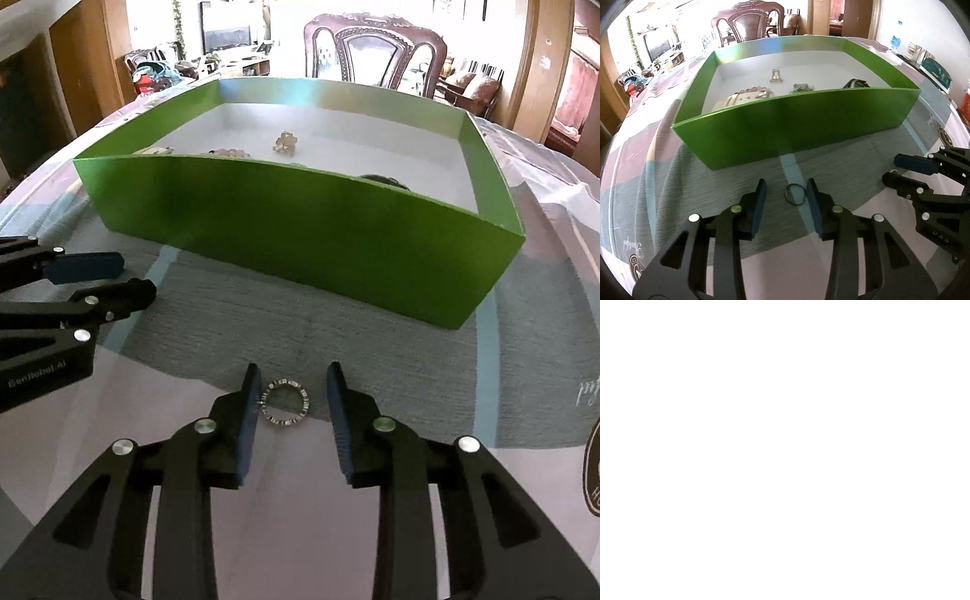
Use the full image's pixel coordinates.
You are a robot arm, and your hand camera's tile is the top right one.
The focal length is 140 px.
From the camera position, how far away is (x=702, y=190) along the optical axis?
125mm

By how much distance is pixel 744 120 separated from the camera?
9.6 centimetres

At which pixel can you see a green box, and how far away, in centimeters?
(785, 120), 10.5 centimeters

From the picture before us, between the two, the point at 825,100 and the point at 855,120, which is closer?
the point at 825,100

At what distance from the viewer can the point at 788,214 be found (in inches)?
4.48

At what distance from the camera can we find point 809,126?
0.118 m

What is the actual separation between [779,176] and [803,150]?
3.8cm

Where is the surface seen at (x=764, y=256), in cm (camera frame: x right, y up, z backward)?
(-1.7, -9.1, -9.1)

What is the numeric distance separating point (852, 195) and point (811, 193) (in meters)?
0.047

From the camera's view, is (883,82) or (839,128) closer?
(839,128)

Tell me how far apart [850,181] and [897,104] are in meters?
0.105

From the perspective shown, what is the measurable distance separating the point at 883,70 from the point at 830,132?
6.53 inches

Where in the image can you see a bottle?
(895, 41)

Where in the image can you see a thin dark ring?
(795,194)

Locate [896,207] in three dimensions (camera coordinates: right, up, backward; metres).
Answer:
(0.117, -0.064, -0.106)

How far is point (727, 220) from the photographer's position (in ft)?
0.217

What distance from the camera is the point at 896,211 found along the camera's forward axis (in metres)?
0.102

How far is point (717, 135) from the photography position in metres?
0.100

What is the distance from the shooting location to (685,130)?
8.6 cm

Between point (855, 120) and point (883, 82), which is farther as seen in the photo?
point (883, 82)
